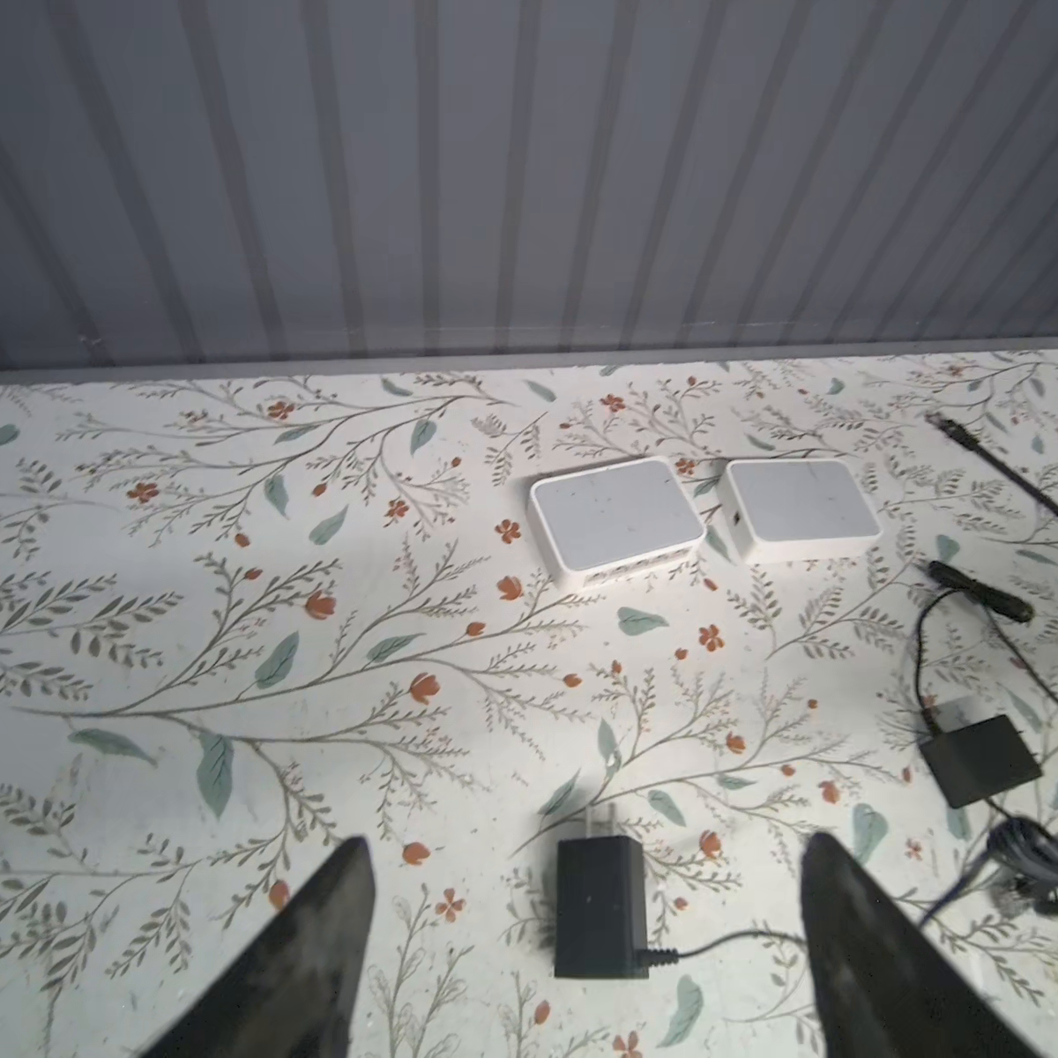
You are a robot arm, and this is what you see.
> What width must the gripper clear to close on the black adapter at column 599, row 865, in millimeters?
38
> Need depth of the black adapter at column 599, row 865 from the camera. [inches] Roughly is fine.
10
